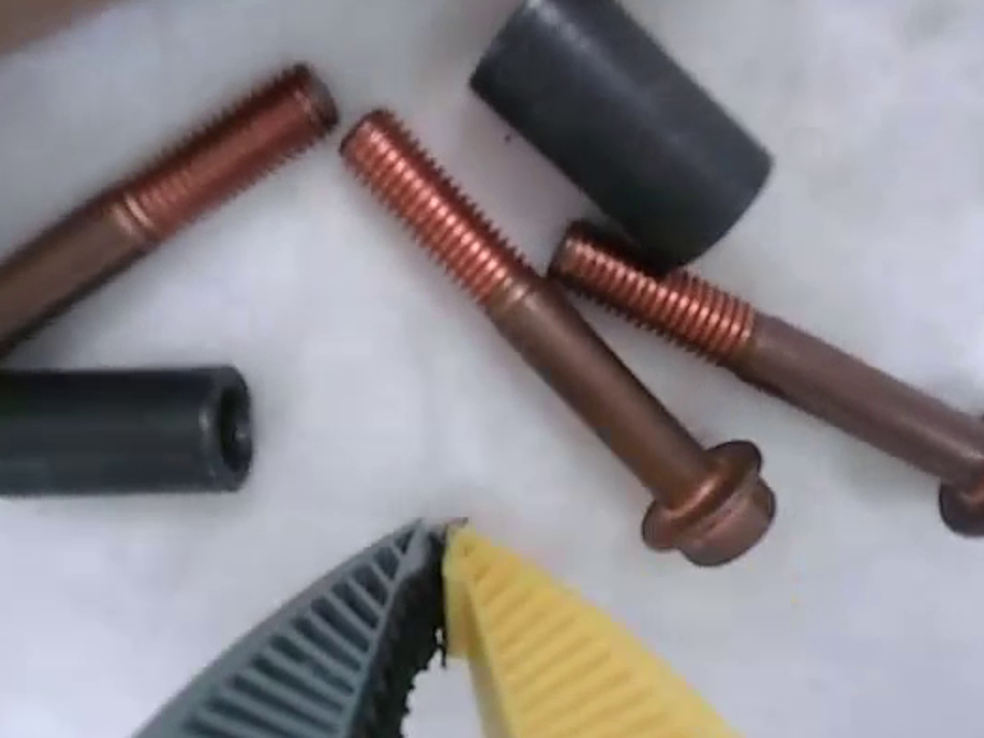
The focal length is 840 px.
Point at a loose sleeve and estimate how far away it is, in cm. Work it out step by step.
Pixel: (623, 105)
Edge pixels: (514, 14), (730, 230)
Span in the image = √((730 − 514)² + (230 − 14)²) = 305 px
Real span ≈ 3.8 cm
Depth = focal length × real span / span in the image = 840 × 3.8 / 305 = 10.5 cm
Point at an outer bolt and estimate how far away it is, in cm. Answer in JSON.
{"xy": [829, 379], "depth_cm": 11.8}
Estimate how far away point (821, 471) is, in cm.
13.4
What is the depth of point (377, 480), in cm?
13.6
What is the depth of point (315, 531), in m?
0.14
